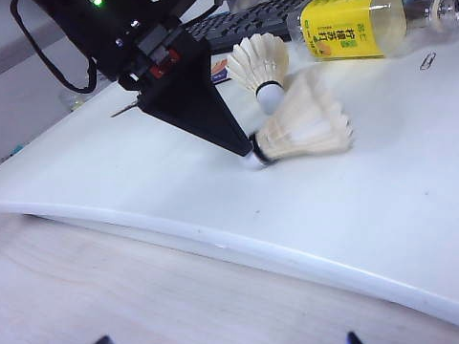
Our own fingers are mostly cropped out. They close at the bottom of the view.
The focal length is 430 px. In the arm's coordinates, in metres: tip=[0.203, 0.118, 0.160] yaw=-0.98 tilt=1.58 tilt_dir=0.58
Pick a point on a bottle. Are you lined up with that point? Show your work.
Bottle: pixel (364, 25)
Going straight down, the gripper lands: below the picture
Error right in the picture ≈ 0.076 m
Error up in the picture ≈ 0.345 m
Picture right, in the arm's axes = (cos(yaw), sin(yaw)) = (cos(-0.98), sin(-0.98)) = (0.557, -0.830)
Picture up, in the arm's axes = (-sin(yaw), cos(yaw)) = (0.830, 0.557)
Move = error right × picture right + error up × picture up = 0.076 × (0.557, -0.830) + 0.345 × (0.830, 0.557) = (0.329, 0.129) m
Target = tip + move = (0.203, 0.118) + (0.329, 0.129) = (0.532, 0.247) m
Length of the move = √(0.329² + 0.129²) = 0.353 m
Lined up (within 0.02 m)? 0.353 ≥ 0.02, so no
